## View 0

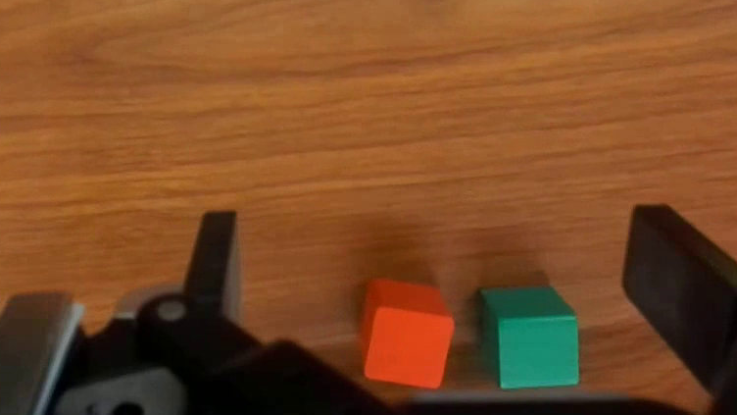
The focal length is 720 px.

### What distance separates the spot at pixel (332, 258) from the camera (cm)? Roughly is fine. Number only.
30

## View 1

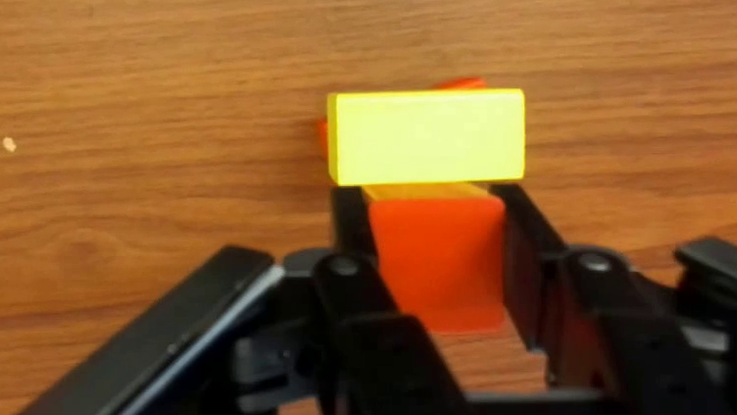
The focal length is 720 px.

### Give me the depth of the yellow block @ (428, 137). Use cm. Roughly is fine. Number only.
19

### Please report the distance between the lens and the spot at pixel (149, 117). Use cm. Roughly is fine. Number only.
27

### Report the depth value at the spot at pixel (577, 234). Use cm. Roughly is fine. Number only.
31

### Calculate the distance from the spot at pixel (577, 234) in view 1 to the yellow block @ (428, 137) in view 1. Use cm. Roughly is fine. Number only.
14

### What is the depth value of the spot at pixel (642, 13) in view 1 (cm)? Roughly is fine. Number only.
30

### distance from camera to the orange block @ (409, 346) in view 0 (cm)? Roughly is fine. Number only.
27

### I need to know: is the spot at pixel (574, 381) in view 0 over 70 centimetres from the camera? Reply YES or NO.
NO

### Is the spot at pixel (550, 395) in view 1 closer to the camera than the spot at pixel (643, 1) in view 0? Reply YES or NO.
YES

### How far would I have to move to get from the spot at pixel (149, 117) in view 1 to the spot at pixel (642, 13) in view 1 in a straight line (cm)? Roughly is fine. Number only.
20

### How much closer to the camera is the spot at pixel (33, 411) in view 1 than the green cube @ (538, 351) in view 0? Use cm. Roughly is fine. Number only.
19

